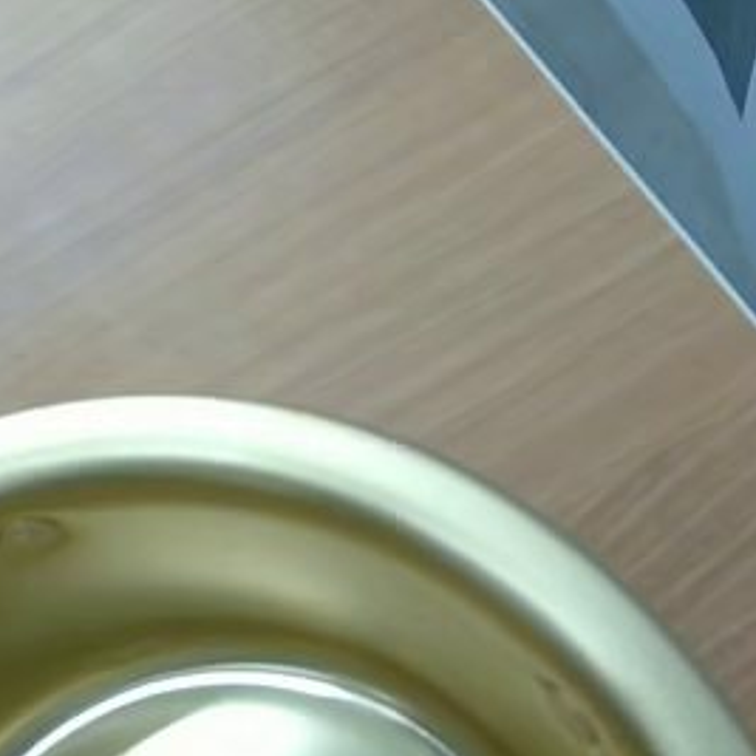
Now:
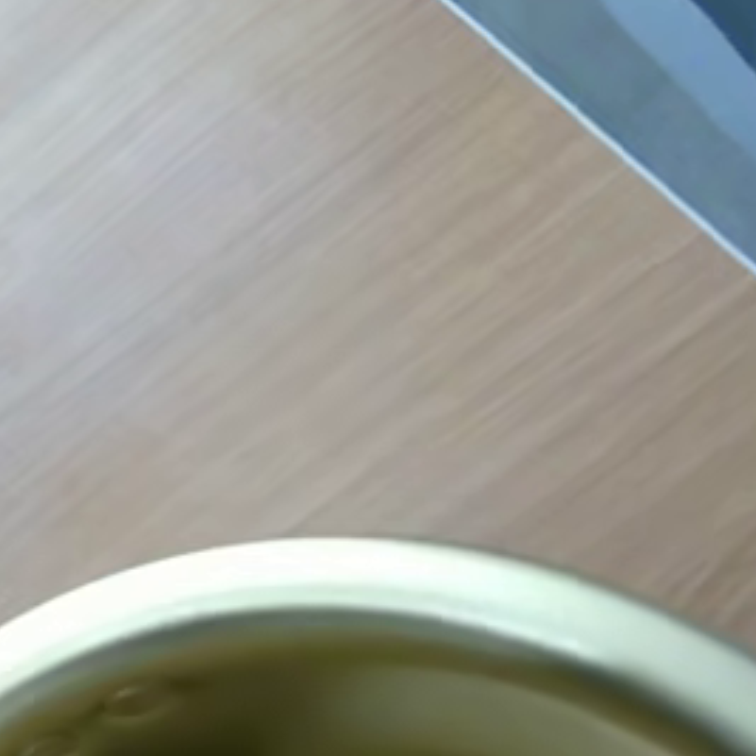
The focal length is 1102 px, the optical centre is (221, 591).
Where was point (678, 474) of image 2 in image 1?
[582, 407]
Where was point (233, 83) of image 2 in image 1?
out of view
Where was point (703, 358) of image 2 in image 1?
[620, 303]
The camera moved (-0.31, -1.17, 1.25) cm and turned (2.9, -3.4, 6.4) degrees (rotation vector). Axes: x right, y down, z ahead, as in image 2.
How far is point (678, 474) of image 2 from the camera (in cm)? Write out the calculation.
In image 1: (582, 407)
Lens distortion: small
Without the rotation = (582, 407) rotated by (-2.9, 3.4, -6.4) degrees = (632, 417)
Disparity in y = 417 − 474 = -57 px
Pixels from centre = 417 − 591 = -174 px
Depth = (focal length × move down − pixels from centre × move ahead) ÷ disparity = (1102 × (-1.17) − (-174) × 1.25) ÷ (-57) = (-1289.34 − (-217.5)) ÷ (-57) = -1071.84 ÷ (-57) = 18.8 cm
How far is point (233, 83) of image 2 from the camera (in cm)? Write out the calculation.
In image 1: out of view, so can't triangulate
Depth by eye ≈ 24.5 cm
